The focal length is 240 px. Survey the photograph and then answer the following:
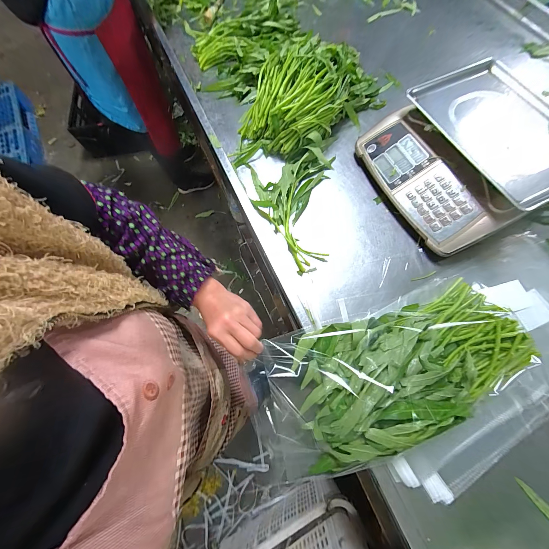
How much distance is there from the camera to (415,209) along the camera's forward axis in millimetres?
504

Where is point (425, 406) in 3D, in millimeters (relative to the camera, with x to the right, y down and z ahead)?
(224, 195, 352)

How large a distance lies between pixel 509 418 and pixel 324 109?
2.312ft

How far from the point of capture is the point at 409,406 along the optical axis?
0.35m

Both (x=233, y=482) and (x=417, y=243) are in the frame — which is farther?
(x=233, y=482)

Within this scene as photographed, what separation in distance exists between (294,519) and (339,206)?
0.98m

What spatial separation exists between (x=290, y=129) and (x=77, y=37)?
73.3cm

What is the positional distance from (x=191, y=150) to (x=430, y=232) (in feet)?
4.93

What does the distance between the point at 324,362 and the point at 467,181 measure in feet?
1.47

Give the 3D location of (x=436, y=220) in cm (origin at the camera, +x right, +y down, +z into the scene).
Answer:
(33.0, -11.0, 48.3)

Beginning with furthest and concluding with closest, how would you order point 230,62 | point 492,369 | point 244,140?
point 230,62
point 244,140
point 492,369

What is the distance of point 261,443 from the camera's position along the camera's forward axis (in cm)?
104.6

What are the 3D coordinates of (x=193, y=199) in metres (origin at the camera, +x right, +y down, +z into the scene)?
(-0.489, -0.455, 1.442)

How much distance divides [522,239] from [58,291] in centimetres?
77.9

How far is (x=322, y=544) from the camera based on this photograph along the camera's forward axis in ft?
2.15

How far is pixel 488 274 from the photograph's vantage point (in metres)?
0.49

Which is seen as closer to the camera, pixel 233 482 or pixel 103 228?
pixel 103 228

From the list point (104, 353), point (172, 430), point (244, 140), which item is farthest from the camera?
point (244, 140)

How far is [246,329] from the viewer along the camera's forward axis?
1.127 ft

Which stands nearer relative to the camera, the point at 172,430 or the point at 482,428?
the point at 172,430

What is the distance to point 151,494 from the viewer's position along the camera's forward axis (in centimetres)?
19.3

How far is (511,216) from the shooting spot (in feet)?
1.47

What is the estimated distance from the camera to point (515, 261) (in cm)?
49.6
